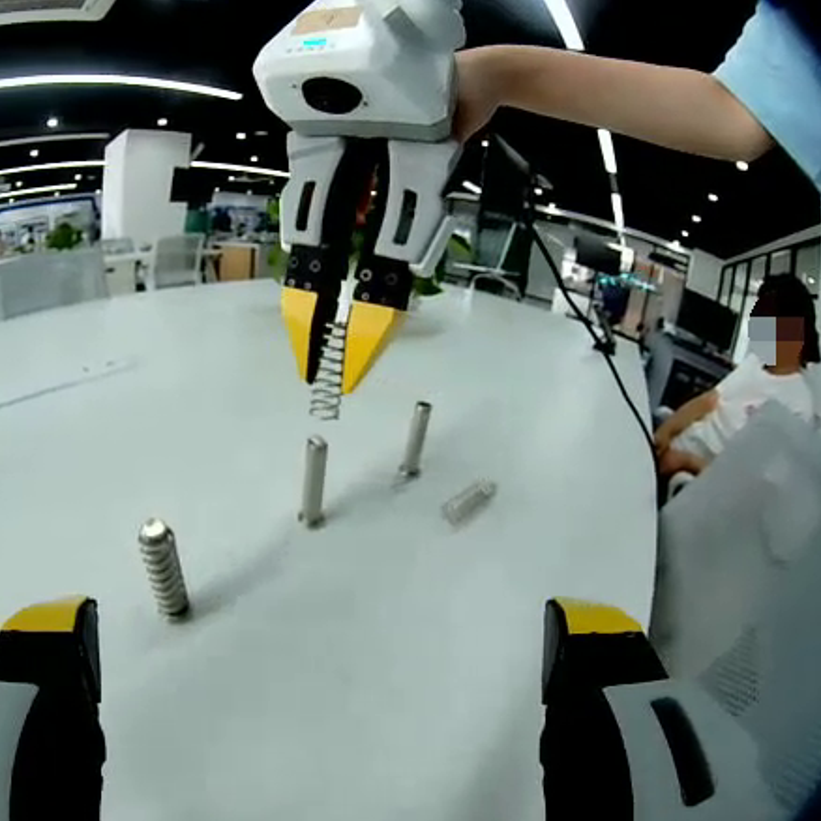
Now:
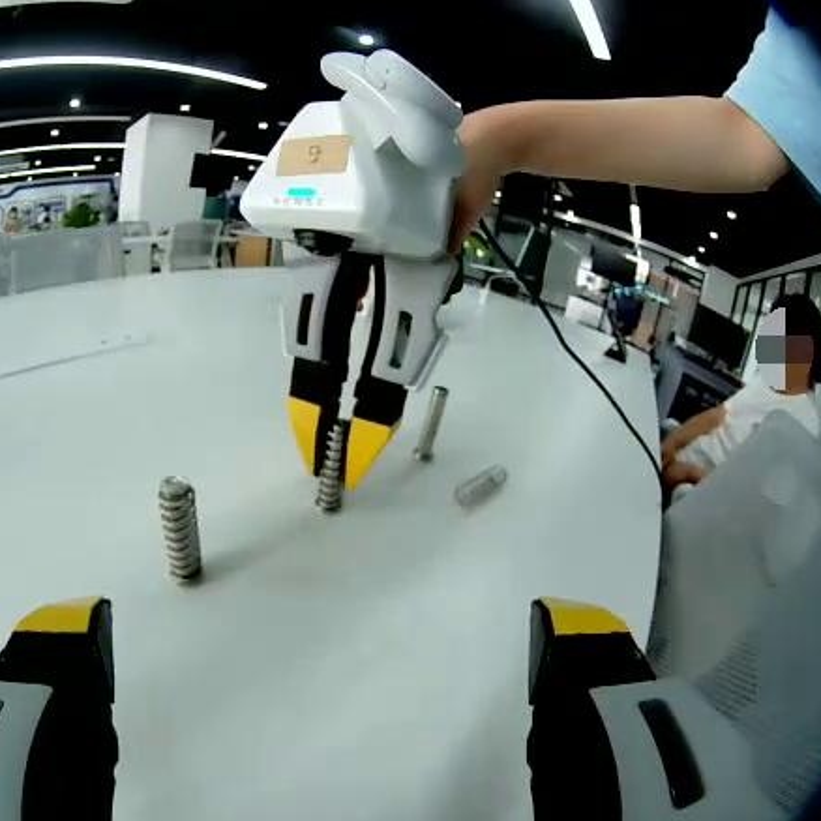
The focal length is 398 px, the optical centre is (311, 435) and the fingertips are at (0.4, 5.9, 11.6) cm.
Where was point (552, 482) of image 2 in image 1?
[544, 486]
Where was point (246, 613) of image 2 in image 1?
[238, 644]
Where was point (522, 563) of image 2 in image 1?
[516, 570]
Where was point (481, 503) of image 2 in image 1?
[471, 517]
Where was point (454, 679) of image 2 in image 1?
[450, 697]
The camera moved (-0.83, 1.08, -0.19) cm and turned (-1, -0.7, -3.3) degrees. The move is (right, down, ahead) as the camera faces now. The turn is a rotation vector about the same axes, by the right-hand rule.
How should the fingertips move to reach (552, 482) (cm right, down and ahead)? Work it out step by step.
Match in image 1: (544, 486)
Lens distortion: too large to triangulate
Depth by eye ~ 29.3 cm
Right of the camera ~ 20.5 cm
Down from the camera ~ 4.1 cm
From the fingertips = (right, down, depth) - fingertips = (20.5, 4.1, 29.3) - (0.4, 5.9, 11.6) = (20.1, -1.8, 17.7) cm
Between the fingers? no
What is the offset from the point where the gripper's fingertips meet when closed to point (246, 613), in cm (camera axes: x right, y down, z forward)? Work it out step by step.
Match in image 1: (238, 644)
Lens distortion: too large to triangulate
Depth by eye ~ 16.9 cm
Right of the camera ~ -3.0 cm
Down from the camera ~ 8.3 cm
From the fingertips = (right, down, depth) - fingertips = (-3.0, 8.3, 16.9) - (0.4, 5.9, 11.6) = (-3.4, 2.4, 5.3) cm
Between the fingers? no
